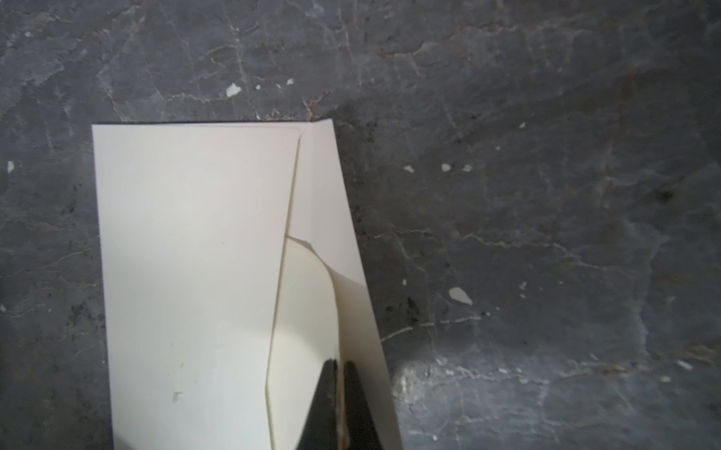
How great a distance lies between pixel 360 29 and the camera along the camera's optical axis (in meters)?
0.102

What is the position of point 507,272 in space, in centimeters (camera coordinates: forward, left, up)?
(10.5, -5.4, -1.6)

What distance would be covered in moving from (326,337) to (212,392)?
6.6 cm

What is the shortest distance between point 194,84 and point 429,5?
0.100 m

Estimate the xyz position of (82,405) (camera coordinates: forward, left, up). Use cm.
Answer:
(14.1, 15.7, -9.6)

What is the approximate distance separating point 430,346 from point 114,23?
194 millimetres

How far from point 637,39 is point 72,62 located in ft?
0.755

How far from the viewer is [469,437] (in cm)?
11.4

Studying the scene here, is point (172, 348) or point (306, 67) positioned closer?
point (306, 67)

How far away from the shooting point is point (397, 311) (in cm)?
11.2

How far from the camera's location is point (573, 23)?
9.4 centimetres

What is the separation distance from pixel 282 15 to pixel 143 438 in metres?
0.207

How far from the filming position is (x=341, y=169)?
0.356 feet

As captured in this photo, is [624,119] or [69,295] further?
[69,295]

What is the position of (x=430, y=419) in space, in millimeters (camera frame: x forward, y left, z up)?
(115, -28, -76)

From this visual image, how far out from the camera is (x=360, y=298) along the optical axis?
0.113 m

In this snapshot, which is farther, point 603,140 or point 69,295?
point 69,295

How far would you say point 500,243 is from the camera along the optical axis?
10.4 cm

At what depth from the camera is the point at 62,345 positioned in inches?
5.46

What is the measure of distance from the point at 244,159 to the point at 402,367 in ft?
0.348

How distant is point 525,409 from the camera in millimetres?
110
